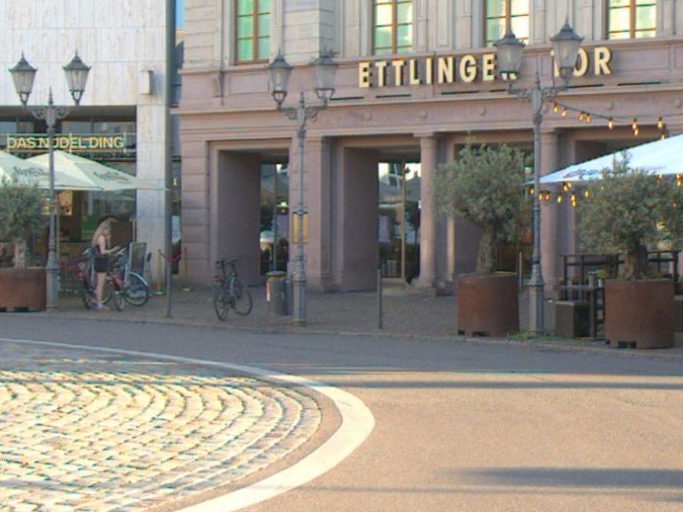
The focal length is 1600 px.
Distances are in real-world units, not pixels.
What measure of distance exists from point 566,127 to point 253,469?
23528 millimetres

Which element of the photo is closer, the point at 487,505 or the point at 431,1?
the point at 487,505

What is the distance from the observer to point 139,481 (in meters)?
9.21

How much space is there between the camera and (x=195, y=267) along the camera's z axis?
37.8m

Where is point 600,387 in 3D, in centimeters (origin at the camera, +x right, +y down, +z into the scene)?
(243, 118, 1494)

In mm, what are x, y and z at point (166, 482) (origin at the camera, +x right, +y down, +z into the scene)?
(-996, 1229, 9146)

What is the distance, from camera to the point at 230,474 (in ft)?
30.7

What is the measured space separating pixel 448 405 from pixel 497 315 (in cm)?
1108

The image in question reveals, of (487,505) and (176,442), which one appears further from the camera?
(176,442)

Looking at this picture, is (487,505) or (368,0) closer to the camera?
(487,505)

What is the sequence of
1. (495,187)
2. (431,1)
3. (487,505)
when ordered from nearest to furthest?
1. (487,505)
2. (495,187)
3. (431,1)

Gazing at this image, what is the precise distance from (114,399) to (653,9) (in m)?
21.3

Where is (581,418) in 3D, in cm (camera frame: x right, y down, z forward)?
(189, 121, 1251)

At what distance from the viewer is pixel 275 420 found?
12.1 m

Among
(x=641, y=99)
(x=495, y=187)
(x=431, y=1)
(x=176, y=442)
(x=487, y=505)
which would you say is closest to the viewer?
(x=487, y=505)

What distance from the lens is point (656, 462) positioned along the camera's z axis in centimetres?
1029

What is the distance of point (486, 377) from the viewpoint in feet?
53.4

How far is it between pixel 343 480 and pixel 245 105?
27896 mm

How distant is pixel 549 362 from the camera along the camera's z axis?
18749 millimetres

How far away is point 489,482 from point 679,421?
11.2 ft

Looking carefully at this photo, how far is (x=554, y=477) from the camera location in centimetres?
962

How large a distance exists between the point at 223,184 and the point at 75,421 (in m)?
26.0

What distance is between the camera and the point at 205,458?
10.1 m
